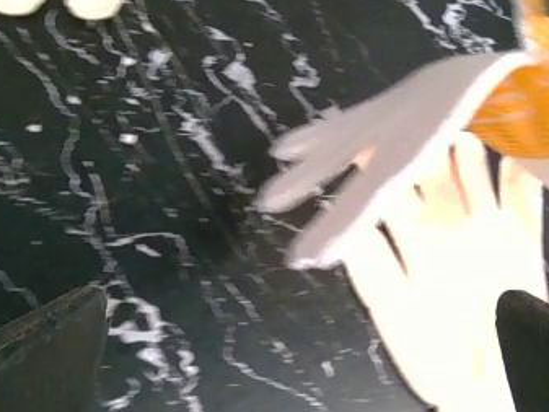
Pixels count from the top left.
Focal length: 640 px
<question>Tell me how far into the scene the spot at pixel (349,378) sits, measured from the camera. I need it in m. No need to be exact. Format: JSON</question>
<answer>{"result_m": 0.34}</answer>
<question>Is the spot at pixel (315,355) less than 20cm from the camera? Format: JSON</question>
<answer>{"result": false}</answer>
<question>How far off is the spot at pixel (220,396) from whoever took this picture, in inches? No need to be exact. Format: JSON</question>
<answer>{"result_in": 13}</answer>
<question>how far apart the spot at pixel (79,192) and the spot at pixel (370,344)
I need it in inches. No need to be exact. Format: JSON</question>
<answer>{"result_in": 7}</answer>
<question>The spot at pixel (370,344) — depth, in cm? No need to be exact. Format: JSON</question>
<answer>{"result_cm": 35}</answer>
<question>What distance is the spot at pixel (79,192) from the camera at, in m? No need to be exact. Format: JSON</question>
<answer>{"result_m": 0.34}</answer>
